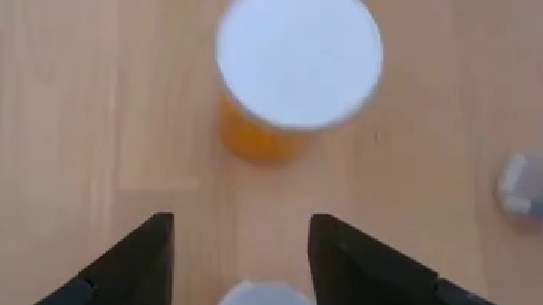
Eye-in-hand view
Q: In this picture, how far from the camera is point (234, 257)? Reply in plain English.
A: I'd say 18.2 cm.
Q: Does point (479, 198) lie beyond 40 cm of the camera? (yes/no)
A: no
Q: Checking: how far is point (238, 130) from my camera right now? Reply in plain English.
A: Around 17.0 cm.
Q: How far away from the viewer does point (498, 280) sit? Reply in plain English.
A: Estimated at 19.6 cm.
